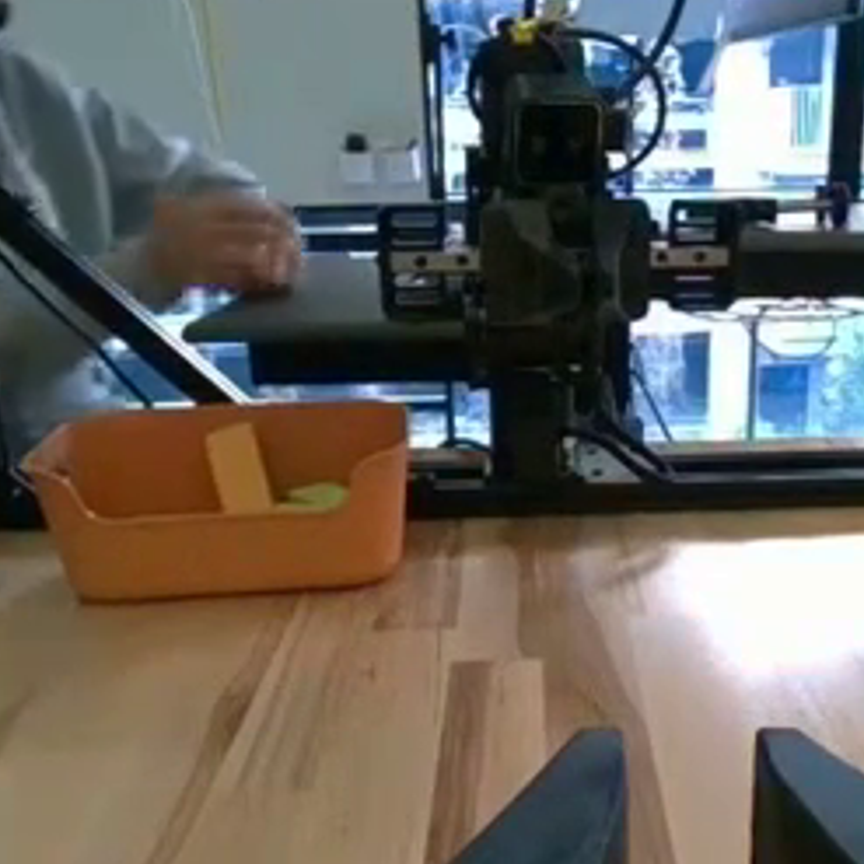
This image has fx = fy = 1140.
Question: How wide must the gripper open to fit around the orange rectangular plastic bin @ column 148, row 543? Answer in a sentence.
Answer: Width-wise, the orange rectangular plastic bin @ column 148, row 543 comes in at 18.5 cm.

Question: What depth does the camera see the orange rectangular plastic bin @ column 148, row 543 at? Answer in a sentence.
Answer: From the lens, the orange rectangular plastic bin @ column 148, row 543 is about 59.8 cm away.

